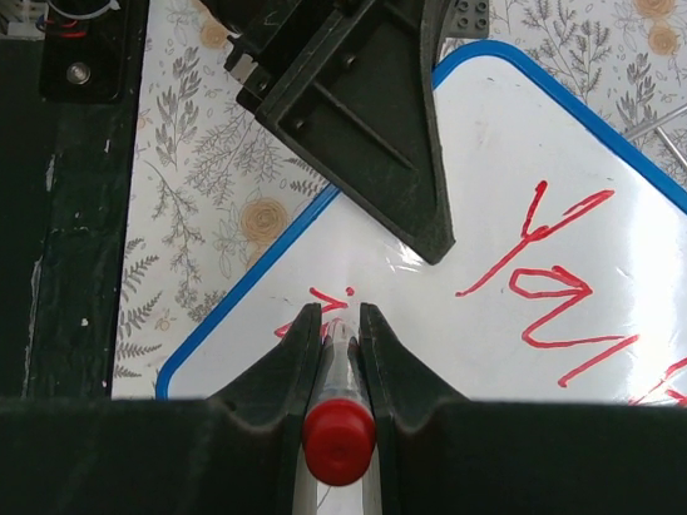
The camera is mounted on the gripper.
For the spot at [204, 296] versus the spot at [601, 392], closer to the camera is the spot at [601, 392].
The spot at [398, 192] appears at a camera distance of 18.2 cm.
Between the spot at [533, 93] and the spot at [657, 10], the one more in the foreground is the spot at [533, 93].
The spot at [650, 266] sits 17.8 cm from the camera.
